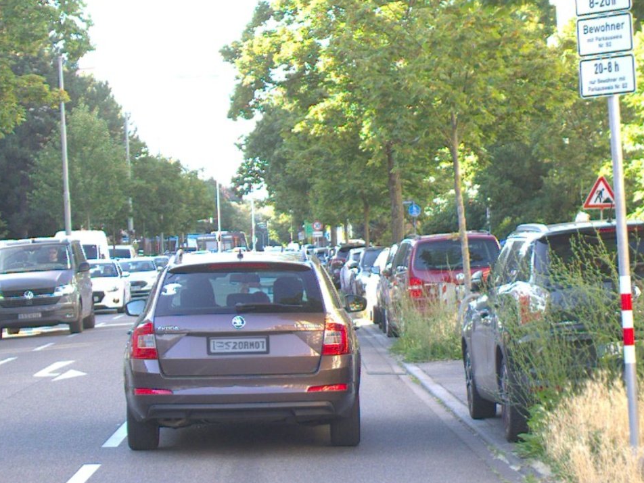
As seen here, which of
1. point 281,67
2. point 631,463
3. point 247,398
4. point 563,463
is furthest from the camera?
point 281,67

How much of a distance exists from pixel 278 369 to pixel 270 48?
34399mm

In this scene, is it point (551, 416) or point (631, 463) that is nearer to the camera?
point (631, 463)

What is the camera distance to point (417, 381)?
26.3m

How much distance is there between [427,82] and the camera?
30060 millimetres

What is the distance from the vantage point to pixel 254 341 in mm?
15863

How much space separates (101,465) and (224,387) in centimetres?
119

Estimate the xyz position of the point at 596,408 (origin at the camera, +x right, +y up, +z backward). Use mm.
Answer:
(1734, -1053, -14696)

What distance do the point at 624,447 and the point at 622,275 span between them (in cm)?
227

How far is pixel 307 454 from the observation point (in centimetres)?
1679

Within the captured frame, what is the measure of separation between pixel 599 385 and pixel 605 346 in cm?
59

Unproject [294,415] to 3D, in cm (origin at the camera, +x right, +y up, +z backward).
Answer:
(-18, -117, -1578)

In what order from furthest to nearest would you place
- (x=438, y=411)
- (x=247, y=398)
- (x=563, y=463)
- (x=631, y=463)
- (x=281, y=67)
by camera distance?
(x=281, y=67)
(x=438, y=411)
(x=247, y=398)
(x=563, y=463)
(x=631, y=463)

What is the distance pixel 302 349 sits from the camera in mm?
15915

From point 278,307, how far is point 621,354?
2413mm

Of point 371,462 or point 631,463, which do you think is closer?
point 631,463

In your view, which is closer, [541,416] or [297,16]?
[541,416]

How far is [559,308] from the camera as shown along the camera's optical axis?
15.8 metres

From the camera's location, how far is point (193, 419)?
1590 centimetres

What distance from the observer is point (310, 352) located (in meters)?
15.9

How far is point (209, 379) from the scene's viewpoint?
52.1ft

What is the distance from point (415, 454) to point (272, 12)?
35.8m

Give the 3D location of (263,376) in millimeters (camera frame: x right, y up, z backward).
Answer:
(-399, -920, -15874)
